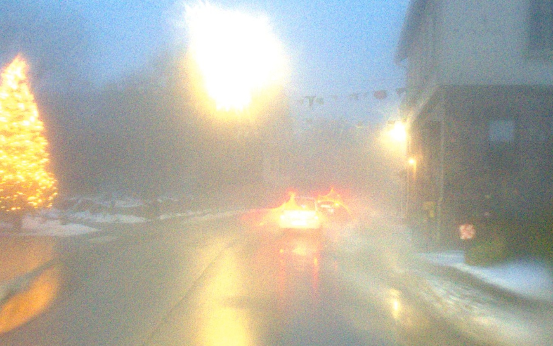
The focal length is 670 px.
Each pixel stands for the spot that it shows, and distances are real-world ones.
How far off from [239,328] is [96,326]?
5.22ft

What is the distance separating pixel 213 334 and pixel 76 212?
2331cm

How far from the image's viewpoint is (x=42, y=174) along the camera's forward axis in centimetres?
2198

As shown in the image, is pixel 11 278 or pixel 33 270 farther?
pixel 33 270

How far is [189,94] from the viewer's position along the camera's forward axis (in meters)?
25.5

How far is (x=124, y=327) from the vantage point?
283 inches

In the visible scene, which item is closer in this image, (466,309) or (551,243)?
(466,309)

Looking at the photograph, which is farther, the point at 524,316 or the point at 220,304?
the point at 220,304

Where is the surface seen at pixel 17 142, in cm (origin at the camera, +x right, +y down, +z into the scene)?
(-850, -96, 2192)

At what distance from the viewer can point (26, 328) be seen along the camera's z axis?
23.0 feet

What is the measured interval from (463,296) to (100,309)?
5.02 m

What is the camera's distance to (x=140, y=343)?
670cm

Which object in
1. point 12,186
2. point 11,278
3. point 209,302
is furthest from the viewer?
point 12,186

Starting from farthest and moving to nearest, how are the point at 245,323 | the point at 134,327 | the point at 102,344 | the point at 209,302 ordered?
the point at 209,302
the point at 245,323
the point at 134,327
the point at 102,344

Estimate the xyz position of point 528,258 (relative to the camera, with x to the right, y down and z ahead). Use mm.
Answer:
(5009, 1618, 13250)

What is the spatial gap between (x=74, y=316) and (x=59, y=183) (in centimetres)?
1629

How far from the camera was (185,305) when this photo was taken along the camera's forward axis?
880 cm

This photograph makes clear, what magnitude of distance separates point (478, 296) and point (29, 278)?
7120 millimetres

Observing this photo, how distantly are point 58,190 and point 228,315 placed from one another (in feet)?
52.8

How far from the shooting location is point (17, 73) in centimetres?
2237

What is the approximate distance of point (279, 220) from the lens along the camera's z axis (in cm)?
2435

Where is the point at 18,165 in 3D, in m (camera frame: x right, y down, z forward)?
(-8.36, -0.24, 21.60)

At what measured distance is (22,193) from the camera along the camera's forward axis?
2155 cm
